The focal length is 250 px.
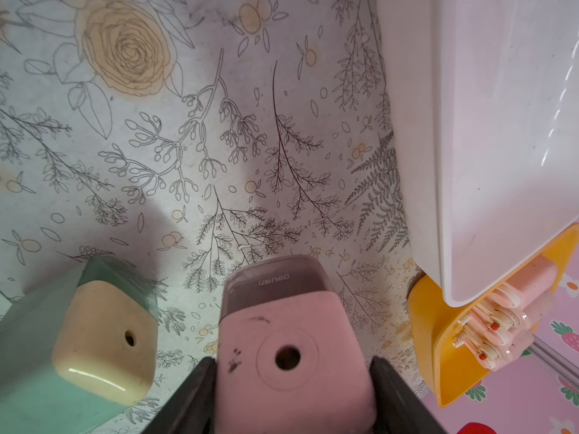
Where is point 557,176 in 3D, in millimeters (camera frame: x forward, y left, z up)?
(308, -340, 49)

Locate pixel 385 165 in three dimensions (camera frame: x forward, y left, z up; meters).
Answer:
(0.232, -0.090, 0.044)

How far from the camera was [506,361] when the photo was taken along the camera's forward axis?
1.438 feet

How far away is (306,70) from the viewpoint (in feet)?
0.555

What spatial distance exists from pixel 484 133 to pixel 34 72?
356 millimetres

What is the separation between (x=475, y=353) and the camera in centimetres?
45.6

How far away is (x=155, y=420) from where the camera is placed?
0.064 m

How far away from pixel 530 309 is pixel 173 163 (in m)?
0.497

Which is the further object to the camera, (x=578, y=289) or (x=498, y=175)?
(x=578, y=289)

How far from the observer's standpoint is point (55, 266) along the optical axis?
164 mm

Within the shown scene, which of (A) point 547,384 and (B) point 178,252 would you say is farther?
(A) point 547,384

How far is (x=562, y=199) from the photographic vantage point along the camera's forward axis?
0.967 ft

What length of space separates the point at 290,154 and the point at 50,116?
13.5 centimetres

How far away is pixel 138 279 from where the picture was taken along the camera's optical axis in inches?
6.76

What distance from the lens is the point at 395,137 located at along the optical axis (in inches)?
8.28

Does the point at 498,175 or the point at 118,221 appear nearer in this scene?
the point at 118,221

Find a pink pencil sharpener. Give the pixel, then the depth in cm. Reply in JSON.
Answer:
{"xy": [289, 341], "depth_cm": 9.2}

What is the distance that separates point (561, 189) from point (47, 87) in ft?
1.603
